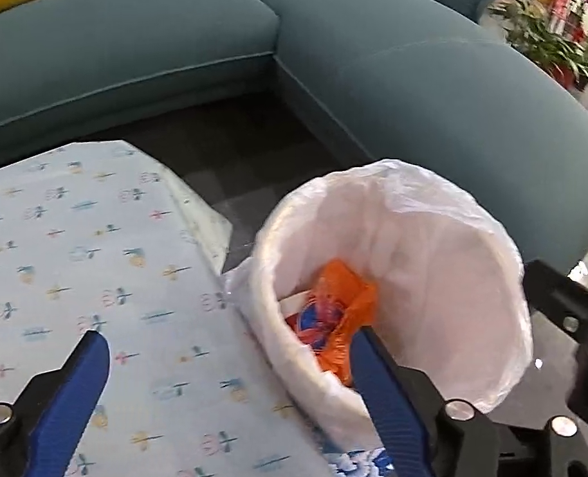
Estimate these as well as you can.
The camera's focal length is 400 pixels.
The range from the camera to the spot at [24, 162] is 13.8 inches.
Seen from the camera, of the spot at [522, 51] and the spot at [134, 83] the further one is the spot at [522, 51].
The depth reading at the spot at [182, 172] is 38.4 inches.
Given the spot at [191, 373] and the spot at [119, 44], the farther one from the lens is the spot at [119, 44].
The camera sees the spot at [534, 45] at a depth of 51.1 inches.
